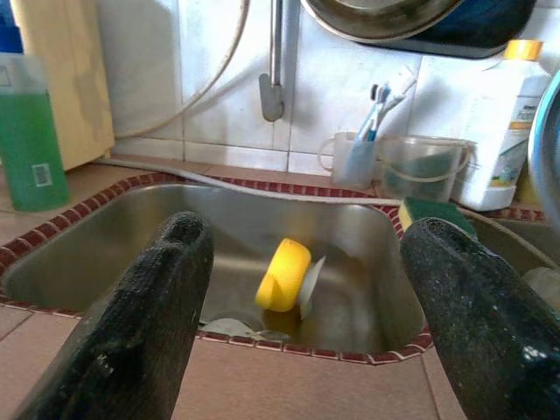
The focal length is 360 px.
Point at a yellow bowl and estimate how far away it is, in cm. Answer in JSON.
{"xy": [281, 284], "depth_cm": 46.3}
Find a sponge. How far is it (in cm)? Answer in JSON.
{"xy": [415, 209], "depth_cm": 42.6}
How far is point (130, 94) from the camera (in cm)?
59.9
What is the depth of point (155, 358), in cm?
6.3
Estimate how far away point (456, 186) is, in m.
0.52
